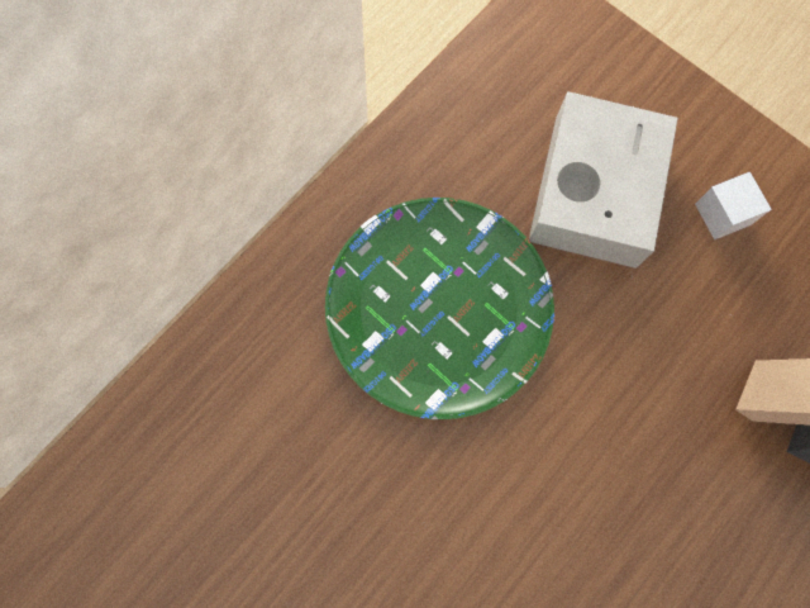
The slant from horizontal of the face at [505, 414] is 0°.
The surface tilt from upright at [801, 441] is 0°.
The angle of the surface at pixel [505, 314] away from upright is 90°.
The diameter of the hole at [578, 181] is 4.4 centimeters.
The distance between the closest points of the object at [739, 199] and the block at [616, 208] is 5.0 centimeters.
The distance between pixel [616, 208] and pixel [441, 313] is 20.8 centimeters.
